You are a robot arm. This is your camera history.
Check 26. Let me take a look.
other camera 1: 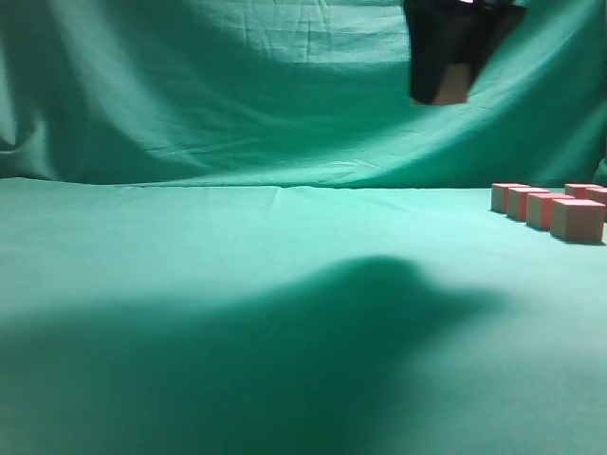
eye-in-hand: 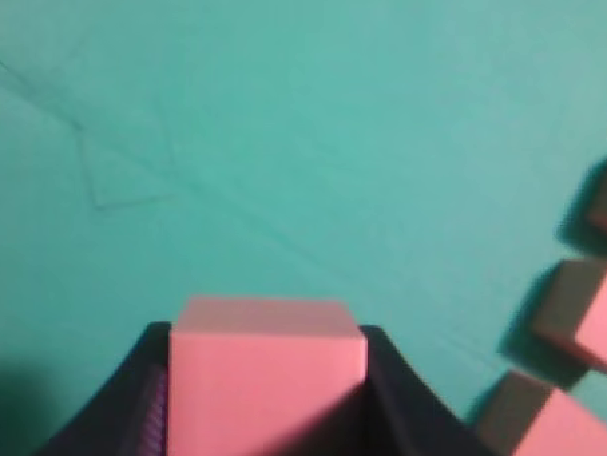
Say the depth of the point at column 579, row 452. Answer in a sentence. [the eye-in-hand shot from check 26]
The distance from the camera to the point at column 579, row 452 is 22.8 centimetres.

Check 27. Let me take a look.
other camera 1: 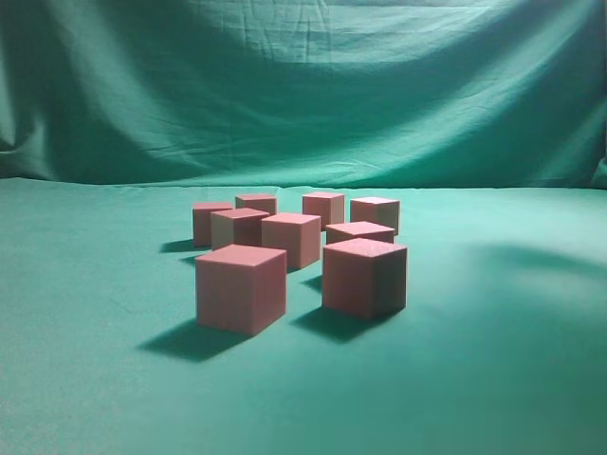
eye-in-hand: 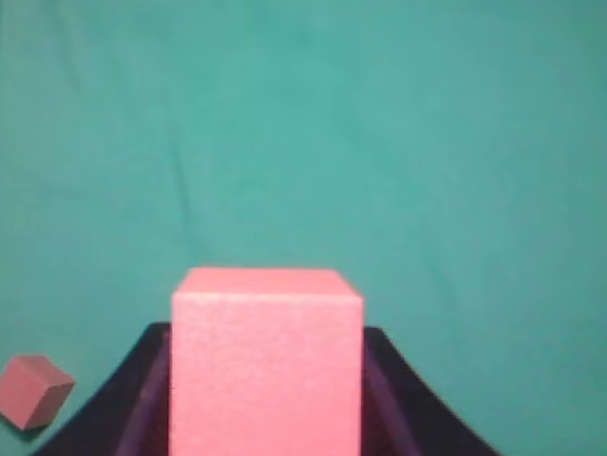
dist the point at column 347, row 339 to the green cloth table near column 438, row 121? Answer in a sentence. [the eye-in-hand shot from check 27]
The estimated distance from the green cloth table near column 438, row 121 to the point at column 347, row 339 is 29.4 centimetres.

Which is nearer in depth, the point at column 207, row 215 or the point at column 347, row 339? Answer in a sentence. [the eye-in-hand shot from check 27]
Looking at the point at column 207, row 215 and the point at column 347, row 339, what sits nearer the lens is the point at column 347, row 339.

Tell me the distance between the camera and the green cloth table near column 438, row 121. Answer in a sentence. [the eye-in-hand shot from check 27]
By my estimate, the green cloth table near column 438, row 121 is 37.8 centimetres from the camera.

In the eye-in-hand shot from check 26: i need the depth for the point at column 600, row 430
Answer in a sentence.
Along the camera's viewing axis, the point at column 600, row 430 is 23.0 centimetres out.

